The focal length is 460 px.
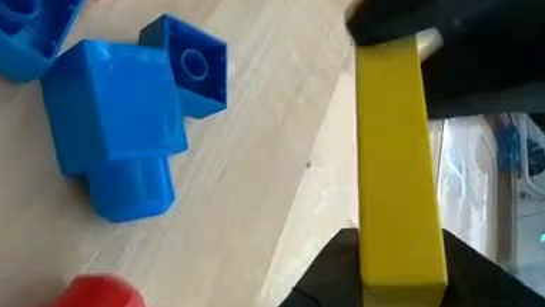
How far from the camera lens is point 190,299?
0.196 metres

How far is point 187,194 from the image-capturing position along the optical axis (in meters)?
0.208

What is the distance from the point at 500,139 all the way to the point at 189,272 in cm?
51.6

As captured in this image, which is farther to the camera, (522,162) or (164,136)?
(522,162)

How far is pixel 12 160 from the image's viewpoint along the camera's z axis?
0.162 metres

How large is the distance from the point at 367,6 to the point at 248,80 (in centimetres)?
14.9

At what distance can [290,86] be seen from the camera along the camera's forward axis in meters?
0.281

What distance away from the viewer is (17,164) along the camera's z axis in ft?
0.533

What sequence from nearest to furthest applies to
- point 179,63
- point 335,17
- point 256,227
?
point 179,63 → point 256,227 → point 335,17

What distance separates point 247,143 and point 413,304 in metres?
0.169

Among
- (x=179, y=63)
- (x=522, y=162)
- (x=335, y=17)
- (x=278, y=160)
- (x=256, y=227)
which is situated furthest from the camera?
(x=522, y=162)

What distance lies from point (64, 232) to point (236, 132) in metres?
0.096

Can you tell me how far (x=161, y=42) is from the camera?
0.630ft

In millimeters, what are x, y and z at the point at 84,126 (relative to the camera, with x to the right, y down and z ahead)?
(-59, -9, 159)

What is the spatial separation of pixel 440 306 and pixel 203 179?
153 millimetres

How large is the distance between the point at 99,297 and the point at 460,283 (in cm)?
11.2

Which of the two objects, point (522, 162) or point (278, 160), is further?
point (522, 162)

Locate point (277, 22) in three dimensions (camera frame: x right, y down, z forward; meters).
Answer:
(0.004, -0.080, 0.287)

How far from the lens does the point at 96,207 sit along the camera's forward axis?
0.167 m

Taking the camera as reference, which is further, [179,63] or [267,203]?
[267,203]

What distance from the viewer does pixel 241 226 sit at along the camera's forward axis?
0.744 feet

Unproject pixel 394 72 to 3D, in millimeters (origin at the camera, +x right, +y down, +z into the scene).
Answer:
(28, -19, 104)

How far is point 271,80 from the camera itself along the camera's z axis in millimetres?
270
